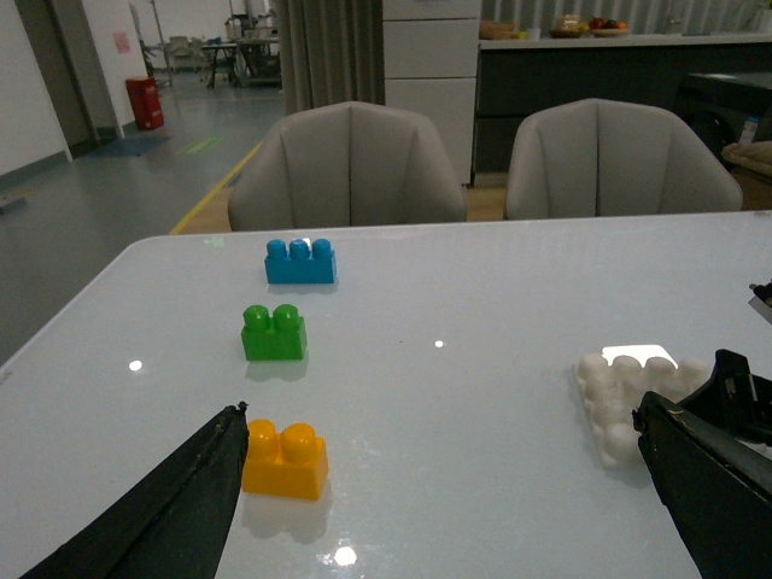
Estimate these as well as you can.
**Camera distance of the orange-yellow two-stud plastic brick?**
364 mm

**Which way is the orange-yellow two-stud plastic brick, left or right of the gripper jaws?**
Left

